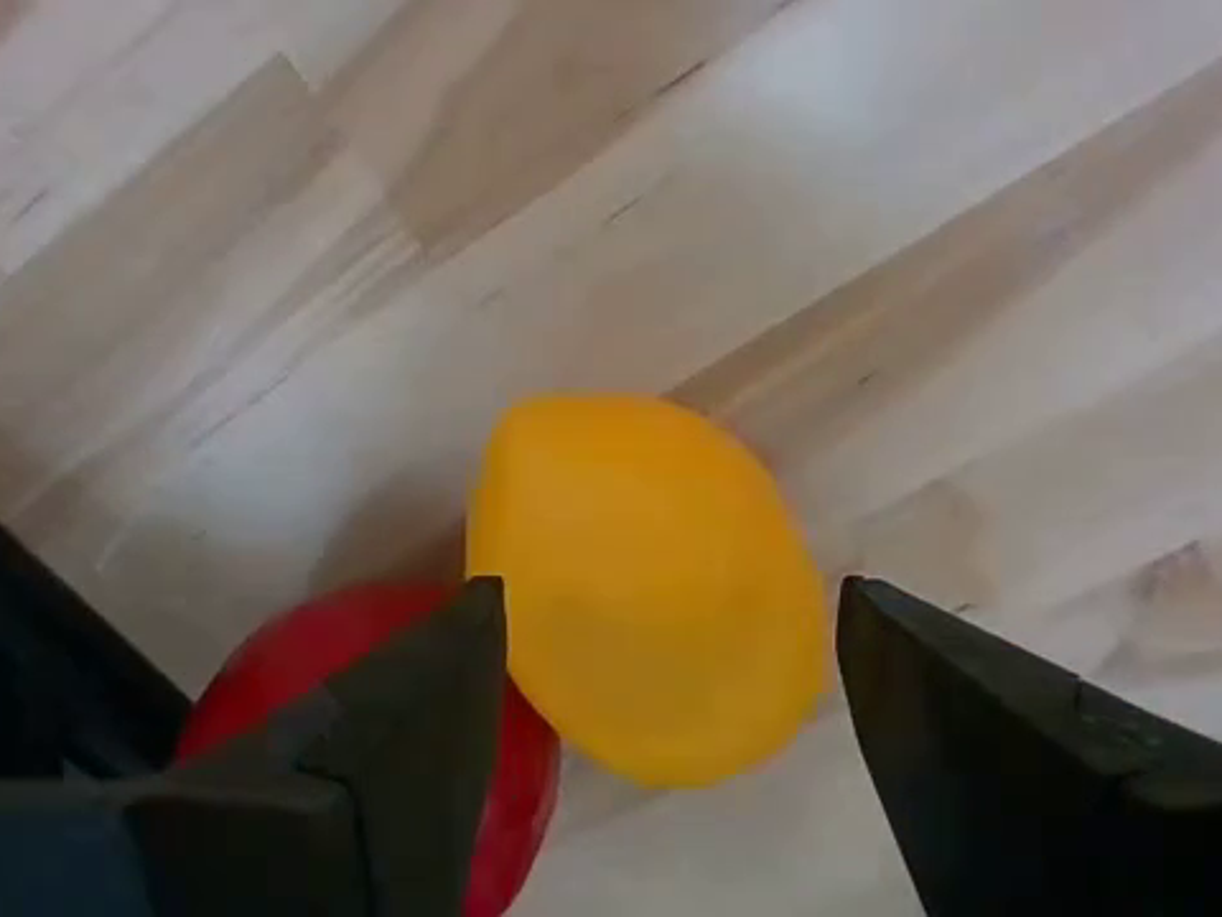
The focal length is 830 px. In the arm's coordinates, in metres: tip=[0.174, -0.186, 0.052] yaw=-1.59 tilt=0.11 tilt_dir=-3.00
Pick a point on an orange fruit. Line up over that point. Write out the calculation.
Orange fruit: at (635, 536)
Where the gripper would land: (668, 557)
Error right in the image ≈ -0.005 m
Error up in the image ≈ 0.002 m
Image right, in the arm's axes = (cos(yaw), sin(yaw)) = (cos(-1.59), sin(-1.59)) = (-0.019, -1.000)
Image up, in the arm's axes = (-sin(yaw), cos(yaw)) = (1.000, -0.019)
Move = error right · image right + error up · image up = -0.005 · (-0.019, -1.000) + 0.002 · (1.000, -0.019) = (0.002, 0.005) m
Goal = tip + move = (0.174, -0.186) + (0.002, 0.005) = (0.176, -0.181) m
Distance to move = √(0.002² + 0.005²) = 0.005 m
Already lined up (within 0.02 m)? 0.005 < 0.02, so yes
